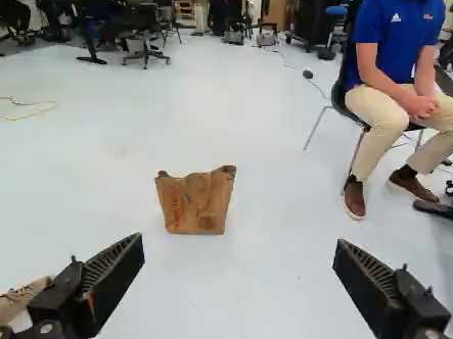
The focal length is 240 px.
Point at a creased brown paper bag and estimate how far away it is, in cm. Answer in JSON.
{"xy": [196, 204], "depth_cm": 108.9}
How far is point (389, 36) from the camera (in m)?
1.129
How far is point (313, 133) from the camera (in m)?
1.844
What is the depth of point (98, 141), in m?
1.762
